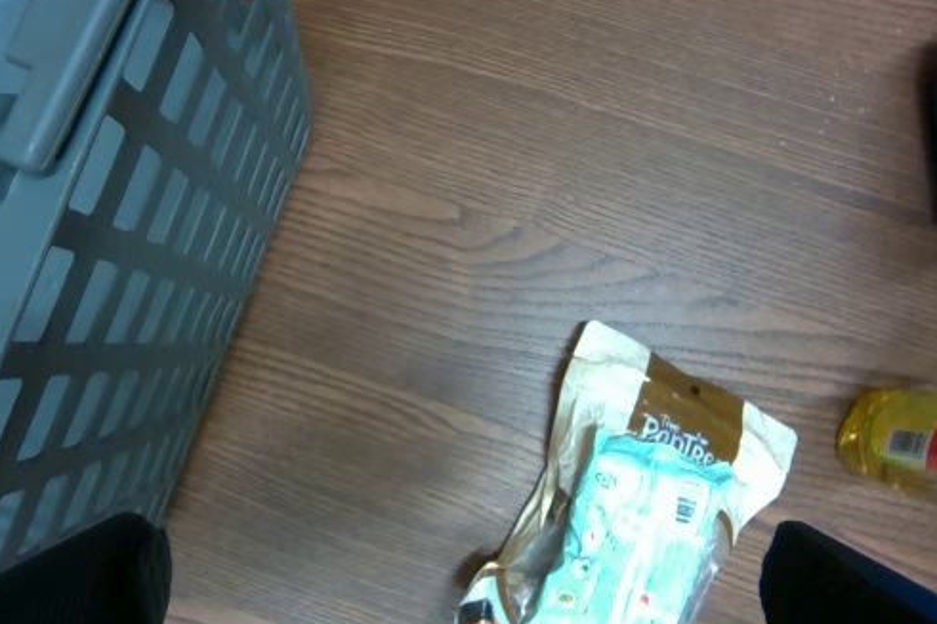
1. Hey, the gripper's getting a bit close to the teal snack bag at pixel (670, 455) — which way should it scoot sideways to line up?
right
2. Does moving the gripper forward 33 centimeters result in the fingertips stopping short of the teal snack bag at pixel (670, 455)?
no
